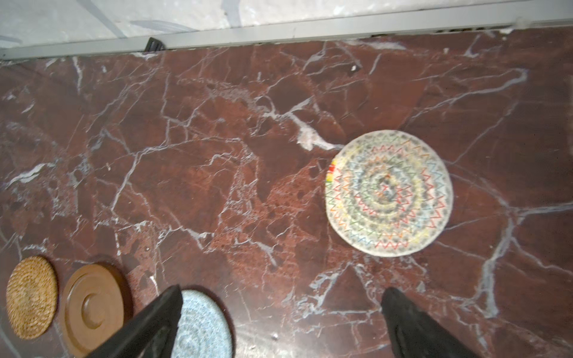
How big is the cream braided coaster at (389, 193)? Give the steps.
Real size ~ 10.7 cm
Edge pixels: (384, 130), (393, 256)
Apparent size = sqrt((393 - 384)**2 + (256 - 130)**2) = 126 px
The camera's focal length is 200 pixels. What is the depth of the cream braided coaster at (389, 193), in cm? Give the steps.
Depth = focal length * real size / apparent size = 200 * 10.7 / 126 = 17.0 cm
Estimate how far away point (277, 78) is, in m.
0.23
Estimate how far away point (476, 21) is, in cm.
18.8
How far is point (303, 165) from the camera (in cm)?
21.1
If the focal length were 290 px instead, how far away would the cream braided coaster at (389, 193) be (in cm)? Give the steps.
Depth = focal length * real size / apparent size = 290 * 10.7 / 126 = 24.6 cm
